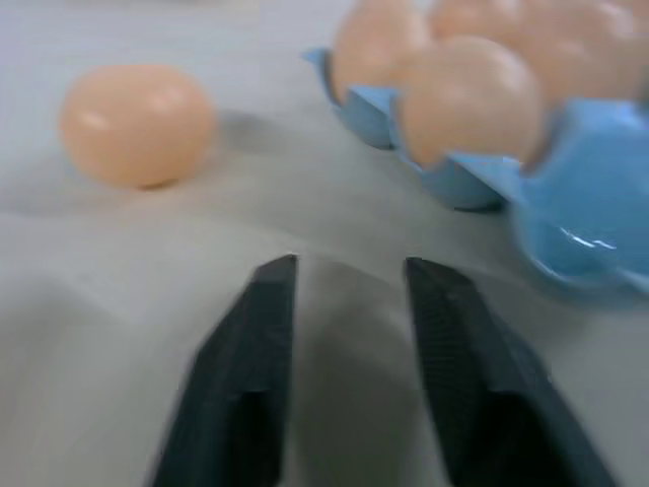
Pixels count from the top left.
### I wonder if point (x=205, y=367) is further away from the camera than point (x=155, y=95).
no

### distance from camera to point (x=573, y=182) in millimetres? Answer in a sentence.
Point (x=573, y=182) lies at roughly 102 millimetres from the camera.

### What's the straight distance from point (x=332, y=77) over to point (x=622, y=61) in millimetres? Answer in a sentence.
Between point (x=332, y=77) and point (x=622, y=61), the distance is 88 millimetres.

